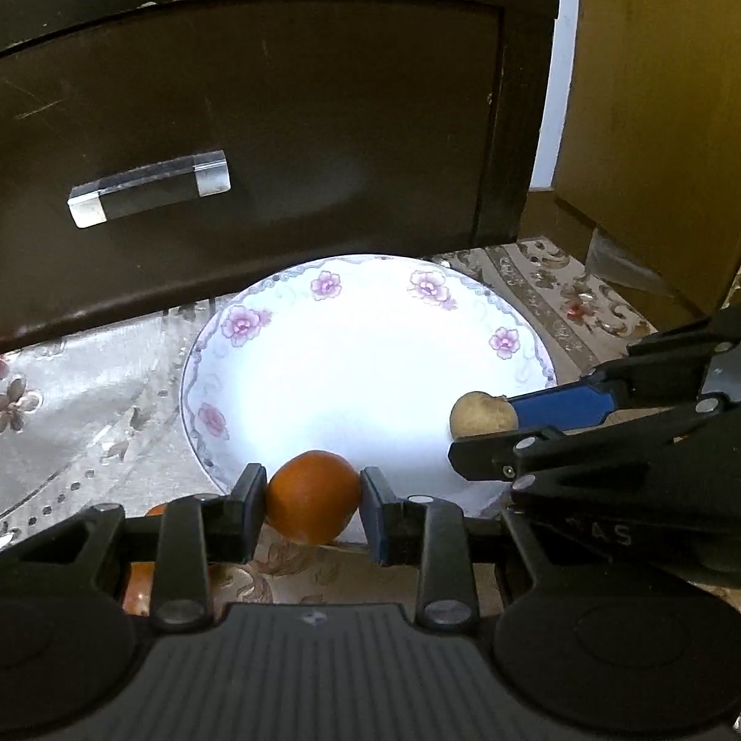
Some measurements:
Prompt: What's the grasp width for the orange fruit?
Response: Roughly 28 mm.

